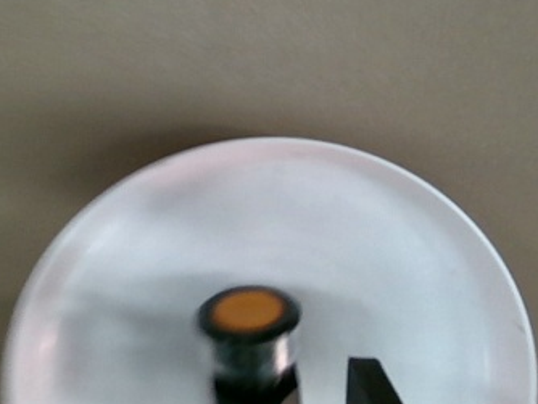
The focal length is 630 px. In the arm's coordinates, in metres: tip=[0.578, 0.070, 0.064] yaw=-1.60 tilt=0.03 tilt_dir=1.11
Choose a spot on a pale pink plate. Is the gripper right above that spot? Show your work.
Pale pink plate: at (400, 240)
Going straight down, the gripper lands at: (183, 292)
Gap right in the picture ≈ 0.077 m
Gap up in the picture ≈ 0.019 m
Picture right, in the arm's axes = (cos(yaw), sin(yaw)) = (cos(-1.60), sin(-1.60)) = (-0.029, -1.000)
Picture up, in the arm's axes = (-sin(yaw), cos(yaw)) = (1.000, -0.029)
Move = gap right * picture right + gap up * picture up = 0.077 * (-0.029, -1.000) + 0.019 * (1.000, -0.029) = (0.017, -0.078) m
Target = tip + move = (0.578, 0.070) + (0.017, -0.078) = (0.595, -0.008) m
Distance to move = sqrt(0.017^2 + (-0.078)^2) = 0.080 m
Lined up (within 0.02 m)? 0.080 >= 0.02, so no
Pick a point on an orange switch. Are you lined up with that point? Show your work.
Orange switch: at (253, 377)
Going straight down, the gripper lands at: (183, 292)
Gap right in the picture ≈ 0.023 m
Gap up in the picture ≈ -0.016 m
Picture right, in the arm's axes = (cos(yaw), sin(yaw)) = (cos(-1.60), sin(-1.60)) = (-0.029, -1.000)
Picture up, in the arm's axes = (-sin(yaw), cos(yaw)) = (1.000, -0.029)
Move = gap right * picture right + gap up * picture up = 0.023 * (-0.029, -1.000) + (-0.016) * (1.000, -0.029) = (-0.017, -0.023) m
Target = tip + move = (0.578, 0.070) + (-0.017, -0.023) = (0.561, 0.047) m
Distance to move = sqrt((-0.017)^2 + (-0.023)^2) = 0.029 m
Lined up (within 0.02 m)? 0.029 >= 0.02, so no
